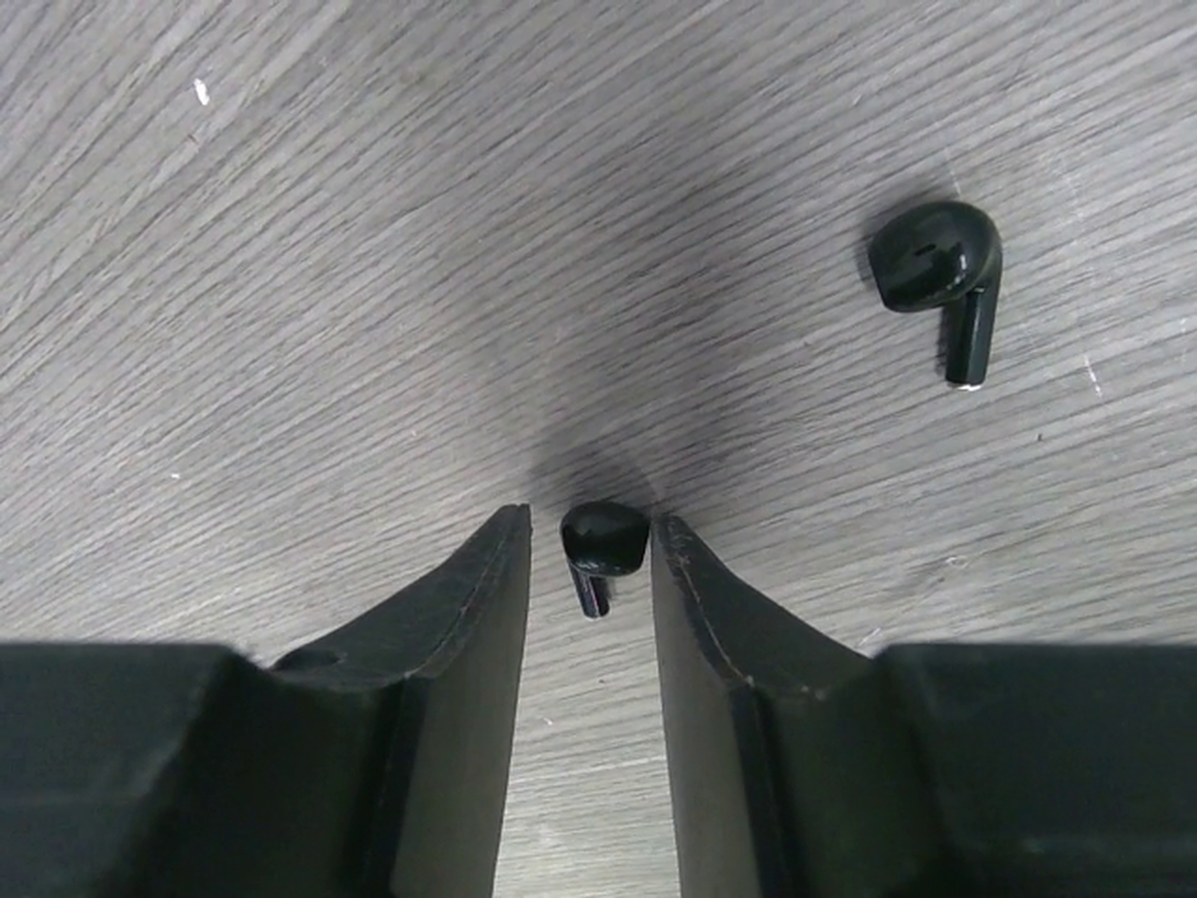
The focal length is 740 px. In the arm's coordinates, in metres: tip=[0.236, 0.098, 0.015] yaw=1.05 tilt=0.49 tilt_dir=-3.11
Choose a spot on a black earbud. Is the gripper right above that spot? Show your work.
Black earbud: at (937, 257)
Where the gripper would land: (587, 536)
Gap right in the picture: about 0.055 m
Gap up in the picture: about 0.061 m
Picture right, in the arm's axes = (cos(yaw), sin(yaw)) = (cos(1.05), sin(1.05)) = (0.498, 0.867)
Picture up, in the arm's axes = (-sin(yaw), cos(yaw)) = (-0.867, 0.498)
Move = gap right * picture right + gap up * picture up = 0.055 * (0.498, 0.867) + 0.061 * (-0.867, 0.498) = (-0.025, 0.078) m
New position = tip + move = (0.236, 0.098) + (-0.025, 0.078) = (0.211, 0.176) m
Distance to move = sqrt((-0.025)^2 + 0.078^2) = 0.082 m
Lined up (within 0.02 m)? 0.082 >= 0.02, so no
